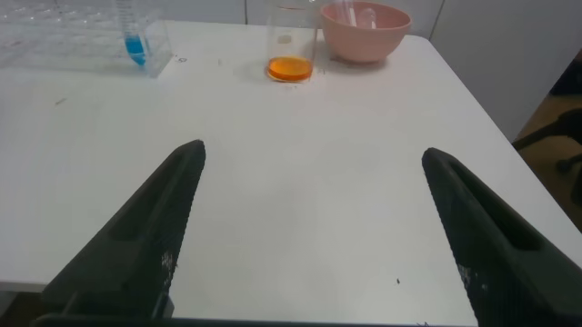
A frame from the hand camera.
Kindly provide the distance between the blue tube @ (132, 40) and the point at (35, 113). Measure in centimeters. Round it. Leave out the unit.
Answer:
16
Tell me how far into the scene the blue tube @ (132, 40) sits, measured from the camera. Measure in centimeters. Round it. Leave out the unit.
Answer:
42
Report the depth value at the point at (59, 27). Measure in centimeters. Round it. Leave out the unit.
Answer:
49
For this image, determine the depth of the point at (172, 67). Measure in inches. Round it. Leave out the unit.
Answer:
19
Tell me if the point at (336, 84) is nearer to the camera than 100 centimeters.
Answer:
yes
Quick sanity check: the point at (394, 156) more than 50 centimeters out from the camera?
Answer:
no
